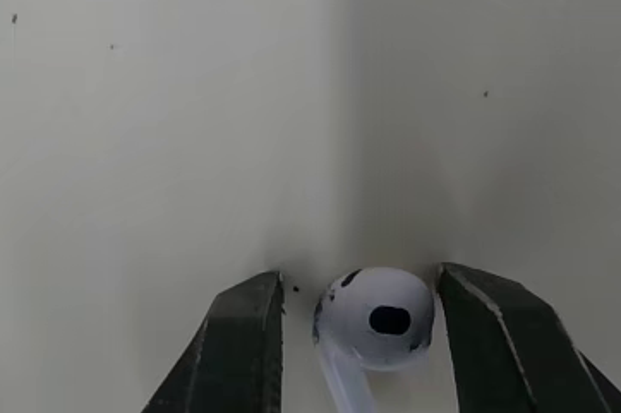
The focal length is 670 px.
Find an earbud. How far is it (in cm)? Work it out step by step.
Position in the image: (376, 314)
Endpoints: (319, 350), (428, 350)
Size in pixels = 428 - 319 = 109 px
Real size ≈ 1.5 cm
Depth = focal length * real size / size in pixels = 670 * 1.5 / 109 = 9.2 cm
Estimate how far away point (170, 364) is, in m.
0.108
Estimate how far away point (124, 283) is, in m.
0.102
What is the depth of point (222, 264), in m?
0.101
